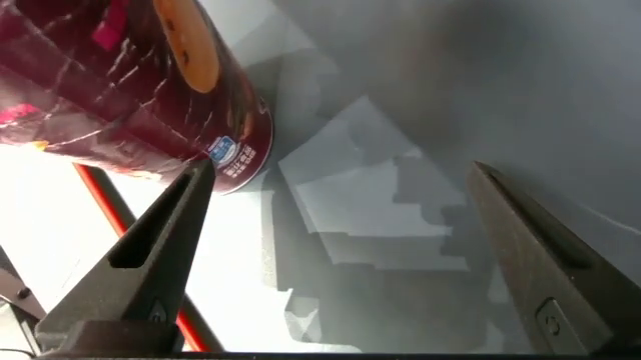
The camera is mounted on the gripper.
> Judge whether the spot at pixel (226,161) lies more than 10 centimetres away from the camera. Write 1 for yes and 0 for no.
1
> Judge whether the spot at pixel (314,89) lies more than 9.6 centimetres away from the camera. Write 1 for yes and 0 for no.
1
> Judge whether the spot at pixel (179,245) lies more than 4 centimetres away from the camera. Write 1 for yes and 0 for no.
1
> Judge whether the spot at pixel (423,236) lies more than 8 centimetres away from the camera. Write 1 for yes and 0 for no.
1
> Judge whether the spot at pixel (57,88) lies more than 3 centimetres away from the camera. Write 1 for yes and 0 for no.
1
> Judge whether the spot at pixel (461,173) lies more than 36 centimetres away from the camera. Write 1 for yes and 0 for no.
0
